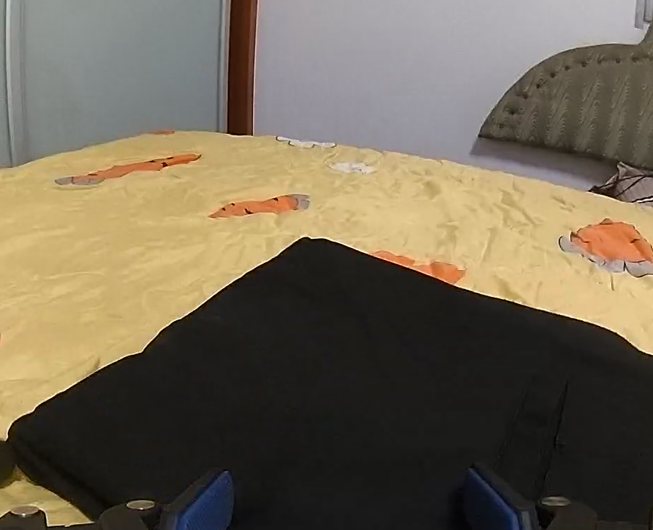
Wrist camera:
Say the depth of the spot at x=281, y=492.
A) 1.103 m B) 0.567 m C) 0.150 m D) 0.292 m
C) 0.150 m
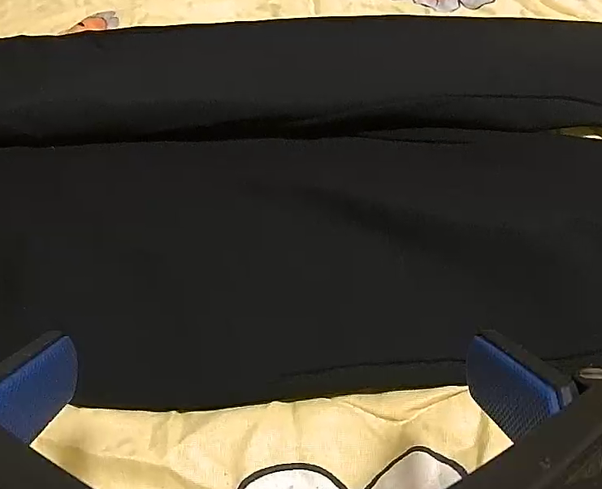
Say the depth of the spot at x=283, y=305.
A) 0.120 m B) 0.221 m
B) 0.221 m
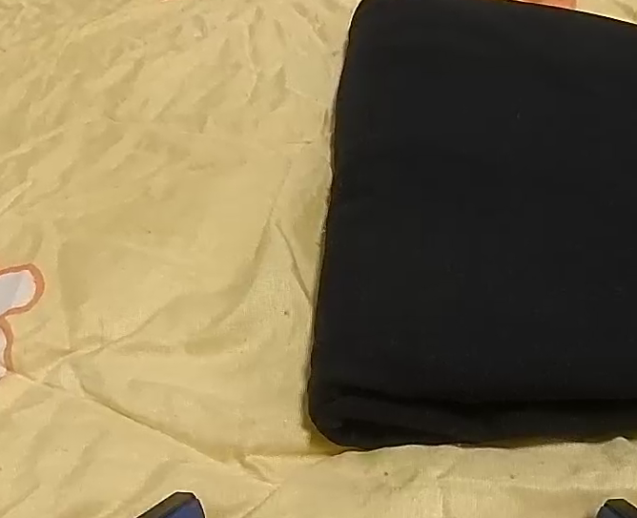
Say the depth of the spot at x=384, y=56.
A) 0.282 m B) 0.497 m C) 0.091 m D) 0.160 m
A) 0.282 m
